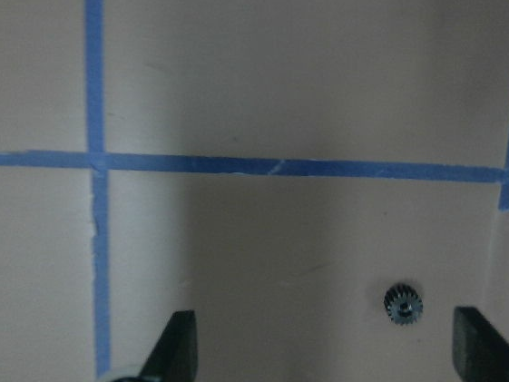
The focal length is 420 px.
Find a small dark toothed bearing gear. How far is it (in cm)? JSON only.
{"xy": [402, 302], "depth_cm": 26.1}
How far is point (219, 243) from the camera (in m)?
0.255
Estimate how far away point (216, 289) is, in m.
0.261
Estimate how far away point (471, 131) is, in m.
0.245
